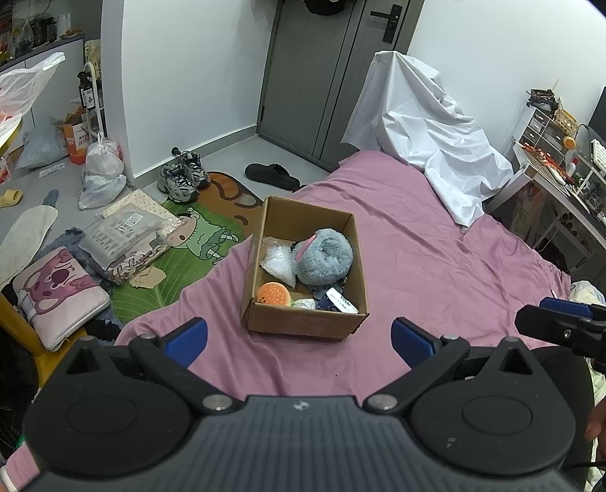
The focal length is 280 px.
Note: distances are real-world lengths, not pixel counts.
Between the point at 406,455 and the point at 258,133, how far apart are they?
181.3 cm

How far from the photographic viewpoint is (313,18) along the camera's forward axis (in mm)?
1040

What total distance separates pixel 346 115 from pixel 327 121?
11.8 cm

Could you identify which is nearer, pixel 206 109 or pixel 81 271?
pixel 81 271

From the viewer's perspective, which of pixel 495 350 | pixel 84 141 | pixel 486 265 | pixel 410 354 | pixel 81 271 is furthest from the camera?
pixel 84 141

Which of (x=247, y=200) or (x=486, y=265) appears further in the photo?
(x=247, y=200)

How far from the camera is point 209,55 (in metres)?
1.007

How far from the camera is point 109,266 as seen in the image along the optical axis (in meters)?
0.779

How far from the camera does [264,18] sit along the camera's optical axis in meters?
1.074

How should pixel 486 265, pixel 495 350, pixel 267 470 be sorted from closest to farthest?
pixel 267 470 → pixel 495 350 → pixel 486 265

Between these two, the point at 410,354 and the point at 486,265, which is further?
the point at 486,265

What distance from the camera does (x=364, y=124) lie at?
921 millimetres

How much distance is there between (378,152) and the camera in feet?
2.652

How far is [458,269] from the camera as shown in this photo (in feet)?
1.743

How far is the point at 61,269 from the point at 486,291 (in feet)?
3.965

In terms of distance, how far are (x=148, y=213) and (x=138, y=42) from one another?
0.691 metres

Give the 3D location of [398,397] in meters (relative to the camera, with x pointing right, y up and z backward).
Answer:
(0.025, -0.036, -0.061)

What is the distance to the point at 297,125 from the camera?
1.478 m

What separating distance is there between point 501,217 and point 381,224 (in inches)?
31.04

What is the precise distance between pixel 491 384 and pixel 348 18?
1.458 metres

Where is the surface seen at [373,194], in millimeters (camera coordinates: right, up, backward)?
(175, 140, -652)

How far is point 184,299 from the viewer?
1.270ft

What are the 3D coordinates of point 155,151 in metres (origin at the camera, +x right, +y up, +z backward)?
(-0.667, 0.466, -1.118)
